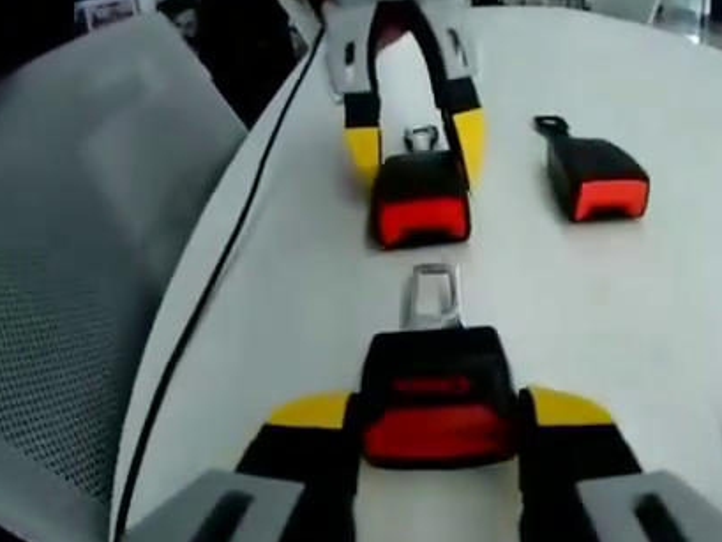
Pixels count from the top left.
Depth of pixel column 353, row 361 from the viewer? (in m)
0.150 m.
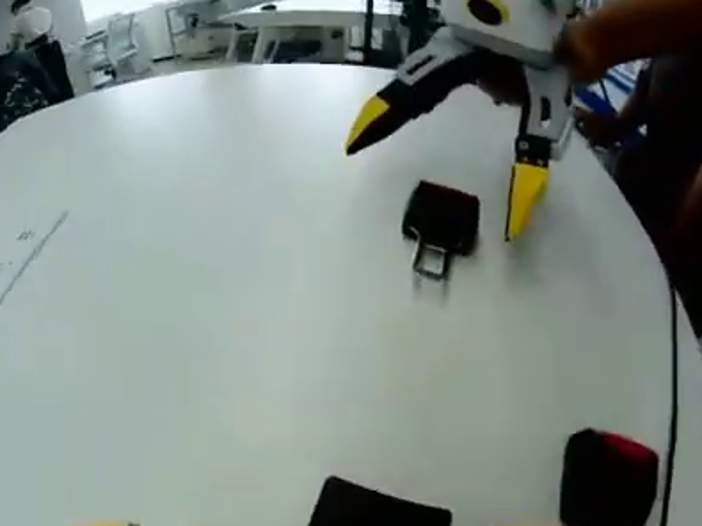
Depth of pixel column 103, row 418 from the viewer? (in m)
0.151 m.
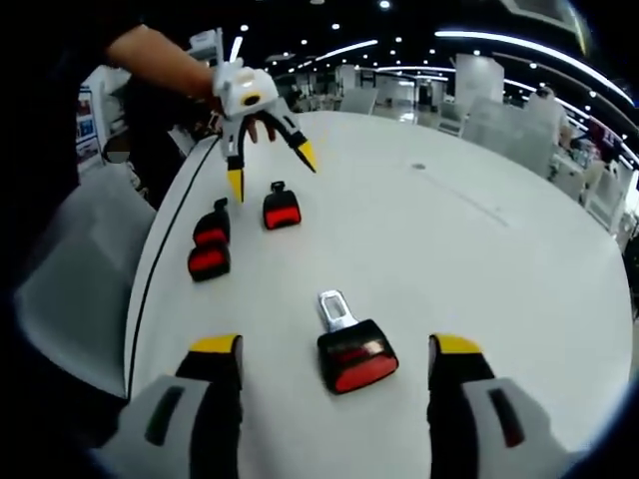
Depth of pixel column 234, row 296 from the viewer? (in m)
0.200 m.
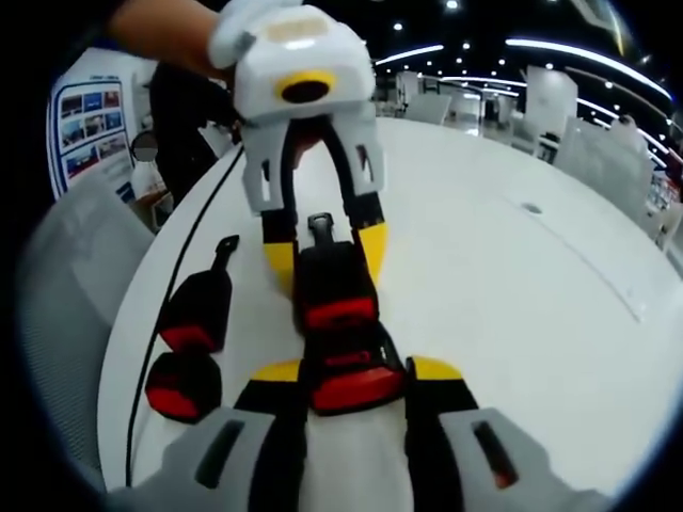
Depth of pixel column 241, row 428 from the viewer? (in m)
0.051 m.
